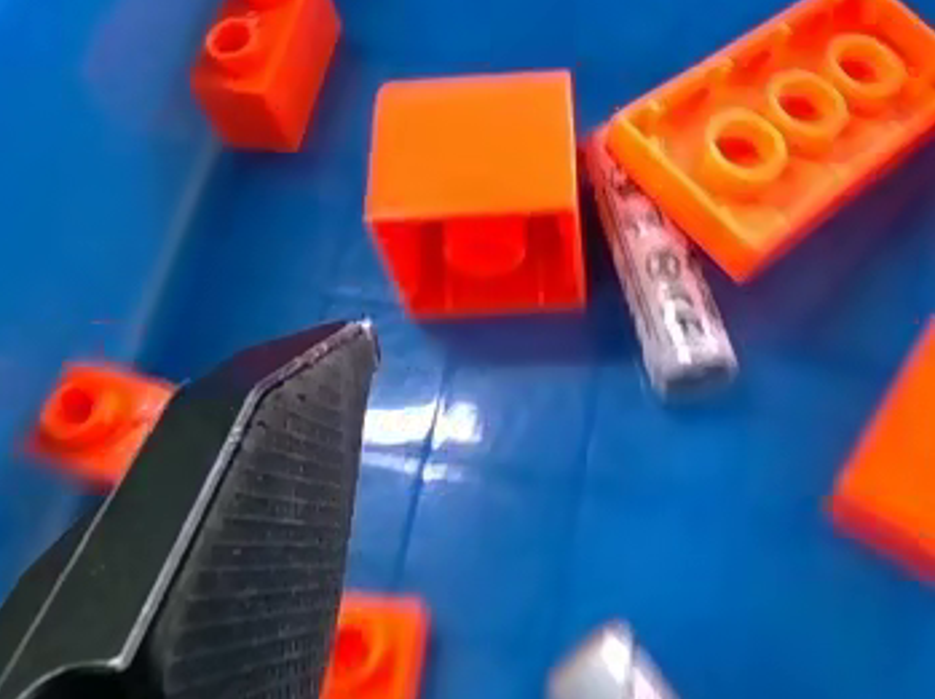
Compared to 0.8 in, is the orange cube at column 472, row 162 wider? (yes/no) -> Yes.
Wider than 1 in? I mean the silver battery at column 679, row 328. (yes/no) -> No.
